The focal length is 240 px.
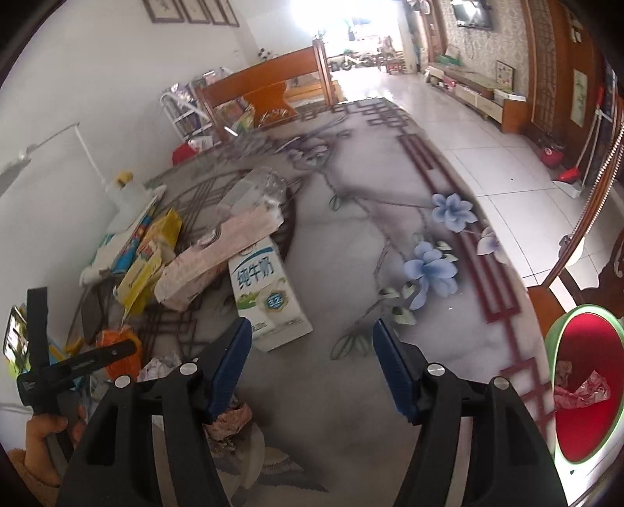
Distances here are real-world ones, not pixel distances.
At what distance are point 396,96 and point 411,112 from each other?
0.686 metres

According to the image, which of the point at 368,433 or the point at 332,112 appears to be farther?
the point at 332,112

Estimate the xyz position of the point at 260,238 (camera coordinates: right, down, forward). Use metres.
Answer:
(-0.055, -0.026, 0.250)

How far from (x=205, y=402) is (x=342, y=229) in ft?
0.787

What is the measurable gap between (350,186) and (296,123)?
349 mm

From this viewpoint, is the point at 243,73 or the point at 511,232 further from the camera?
the point at 511,232

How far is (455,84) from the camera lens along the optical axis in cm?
190.5

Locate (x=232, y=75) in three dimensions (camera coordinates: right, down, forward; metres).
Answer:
(-0.236, -0.553, 0.520)

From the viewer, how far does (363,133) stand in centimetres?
40.9

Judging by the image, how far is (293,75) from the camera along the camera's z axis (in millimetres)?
528

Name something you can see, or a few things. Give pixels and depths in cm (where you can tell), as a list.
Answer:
- brownish paper wad (230, 421): 15.2 cm
- wooden chair (561, 273)
- milk carton (265, 288): 20.7 cm

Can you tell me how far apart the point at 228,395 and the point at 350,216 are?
246mm

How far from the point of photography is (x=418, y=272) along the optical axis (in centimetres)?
21.5

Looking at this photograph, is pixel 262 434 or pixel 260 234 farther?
pixel 260 234

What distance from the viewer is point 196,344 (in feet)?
0.783

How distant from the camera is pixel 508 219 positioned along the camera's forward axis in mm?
1013

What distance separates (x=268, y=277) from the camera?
21.5 centimetres

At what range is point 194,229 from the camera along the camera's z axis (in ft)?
1.239
